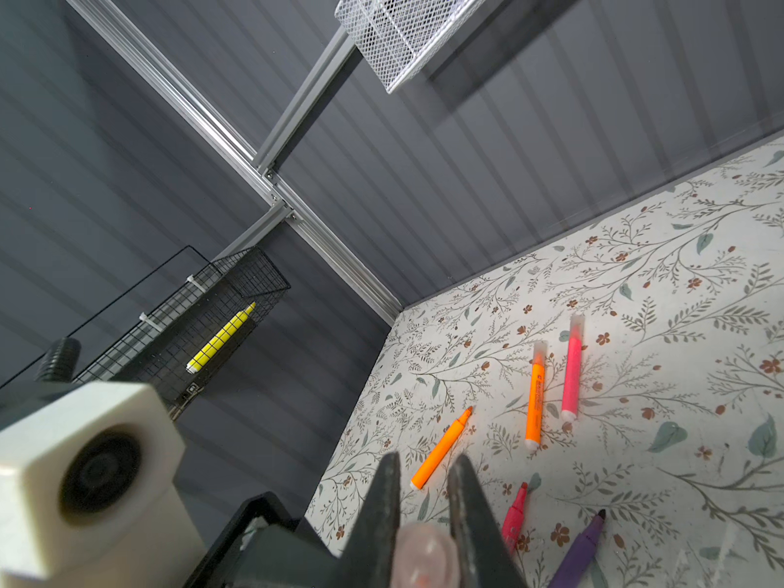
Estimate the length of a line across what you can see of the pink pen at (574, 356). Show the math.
True span ≈ 13.3 cm
Opposite edges: (568, 422), (579, 314)
Apparent span = √((579 - 568)² + (422 - 314)²) = 109 px
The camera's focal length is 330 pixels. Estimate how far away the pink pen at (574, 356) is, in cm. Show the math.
Depth = focal length × true span / apparent span = 330 × 13.3 / 109 = 40.3 cm
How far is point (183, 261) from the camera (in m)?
0.602
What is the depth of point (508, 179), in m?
0.604
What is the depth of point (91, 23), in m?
0.617
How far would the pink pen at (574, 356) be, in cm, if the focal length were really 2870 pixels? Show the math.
Depth = focal length × true span / apparent span = 2870 × 13.3 / 109 = 350.2 cm
